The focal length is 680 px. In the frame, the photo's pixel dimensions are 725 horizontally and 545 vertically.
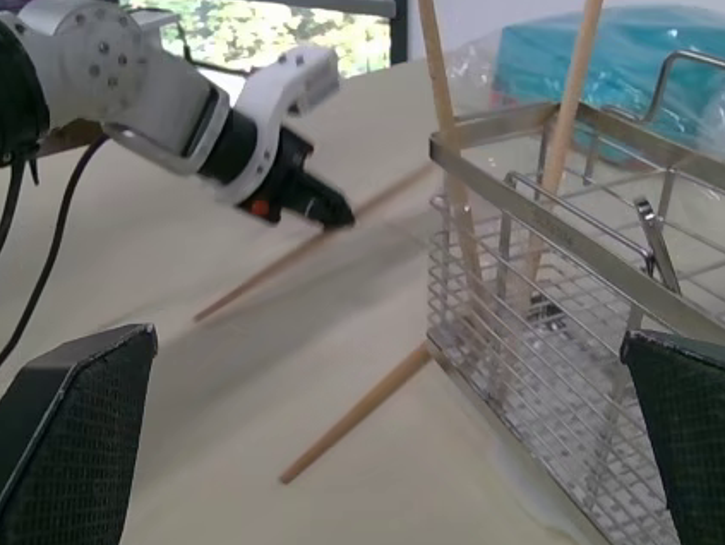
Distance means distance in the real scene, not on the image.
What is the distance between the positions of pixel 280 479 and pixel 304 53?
0.869 feet

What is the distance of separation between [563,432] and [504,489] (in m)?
0.04

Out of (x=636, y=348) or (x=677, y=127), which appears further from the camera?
(x=677, y=127)

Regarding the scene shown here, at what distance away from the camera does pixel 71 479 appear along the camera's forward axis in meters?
0.07

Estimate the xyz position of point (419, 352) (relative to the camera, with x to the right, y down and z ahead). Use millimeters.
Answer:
(32, 47, 402)

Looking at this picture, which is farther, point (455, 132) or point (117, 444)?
point (455, 132)

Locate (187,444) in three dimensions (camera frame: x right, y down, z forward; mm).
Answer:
(-91, 90, 341)

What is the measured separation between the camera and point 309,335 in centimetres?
42.0

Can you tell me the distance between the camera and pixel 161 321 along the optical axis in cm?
43.4

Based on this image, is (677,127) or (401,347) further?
(677,127)

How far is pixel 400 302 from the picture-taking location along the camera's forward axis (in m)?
0.45

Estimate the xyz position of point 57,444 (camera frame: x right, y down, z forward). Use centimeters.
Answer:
(-3.1, 1.7, 6.4)

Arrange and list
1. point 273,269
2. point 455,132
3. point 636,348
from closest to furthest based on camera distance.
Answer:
point 636,348 < point 455,132 < point 273,269

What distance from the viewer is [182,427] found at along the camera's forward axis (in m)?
0.35

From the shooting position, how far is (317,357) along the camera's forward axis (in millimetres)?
401

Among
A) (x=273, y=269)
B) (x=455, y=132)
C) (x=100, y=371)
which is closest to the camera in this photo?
(x=100, y=371)

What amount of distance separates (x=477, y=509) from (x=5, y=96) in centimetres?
28.3

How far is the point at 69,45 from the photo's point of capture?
31.0cm

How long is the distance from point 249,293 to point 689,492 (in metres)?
0.39

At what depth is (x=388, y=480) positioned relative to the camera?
0.32m

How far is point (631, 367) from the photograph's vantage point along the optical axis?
104mm

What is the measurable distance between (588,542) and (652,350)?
228 mm

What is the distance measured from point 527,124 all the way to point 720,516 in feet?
0.89
